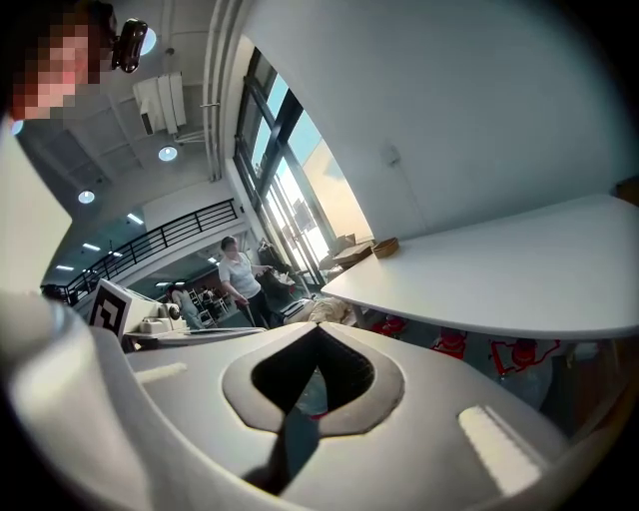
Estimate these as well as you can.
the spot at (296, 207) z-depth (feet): 8.2
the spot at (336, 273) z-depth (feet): 4.0
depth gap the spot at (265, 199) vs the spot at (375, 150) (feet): 8.4
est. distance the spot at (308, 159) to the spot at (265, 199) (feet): 6.4
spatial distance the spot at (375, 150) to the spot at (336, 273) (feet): 3.1
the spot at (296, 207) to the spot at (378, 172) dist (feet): 6.0
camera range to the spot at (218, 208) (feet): 15.4
